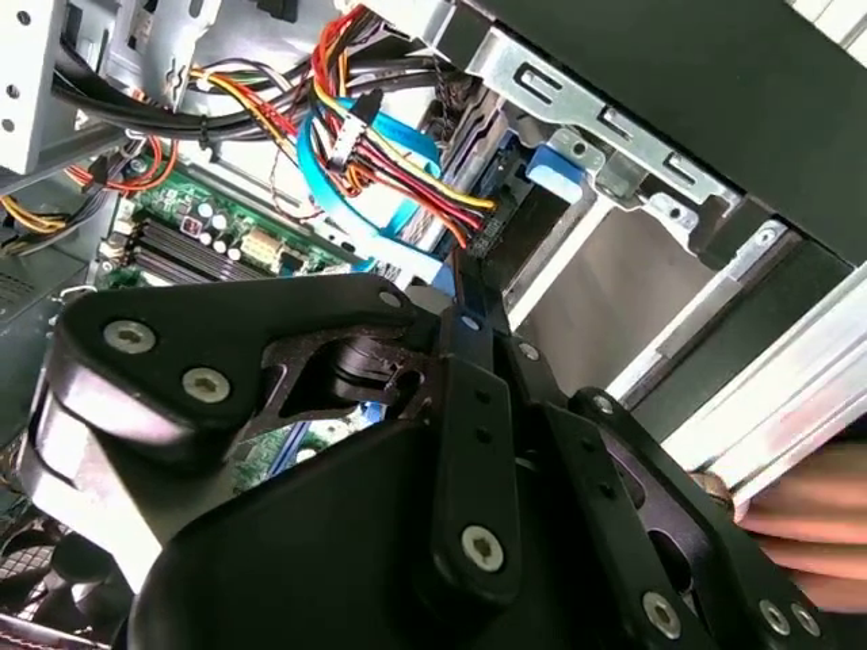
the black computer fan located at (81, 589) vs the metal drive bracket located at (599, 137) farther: The black computer fan.
